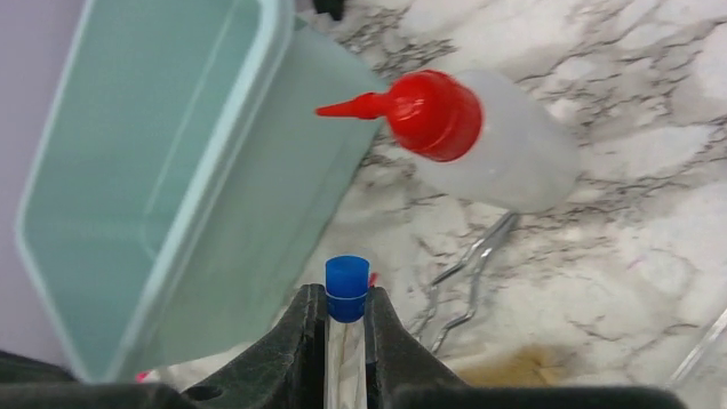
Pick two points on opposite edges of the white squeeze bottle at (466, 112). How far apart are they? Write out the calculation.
Actual span ≈ 5.5 cm
Edges: (425, 179), (492, 72)
Span in the image = √((492 - 425)² + (179 - 72)²) = 126 px
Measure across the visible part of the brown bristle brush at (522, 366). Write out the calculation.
Actual span ≈ 6.3 cm
Edges: (458, 366), (560, 366)
Span in the image = 560 - 458 = 102 px
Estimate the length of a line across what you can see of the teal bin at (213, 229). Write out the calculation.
Actual span ≈ 23.4 cm
Edges: (46, 130), (327, 220)
Span in the image = √((327 - 46)² + (220 - 130)²) = 295 px
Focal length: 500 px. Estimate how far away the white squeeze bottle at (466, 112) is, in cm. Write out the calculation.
Distance = focal length · actual span / span in the image = 500 · 5.5 / 126 = 21.8 cm
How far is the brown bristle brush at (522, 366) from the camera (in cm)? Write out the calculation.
Distance = focal length · actual span / span in the image = 500 · 6.3 / 102 = 30.9 cm
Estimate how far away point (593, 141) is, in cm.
28.2
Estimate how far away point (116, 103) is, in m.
0.406
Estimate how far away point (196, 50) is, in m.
0.421
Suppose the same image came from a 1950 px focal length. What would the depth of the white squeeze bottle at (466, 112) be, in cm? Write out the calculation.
Distance = focal length · actual span / span in the image = 1950 · 5.5 / 126 = 85.1 cm
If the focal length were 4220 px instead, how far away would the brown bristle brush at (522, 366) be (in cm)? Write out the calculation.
Distance = focal length · actual span / span in the image = 4220 · 6.3 / 102 = 260.6 cm
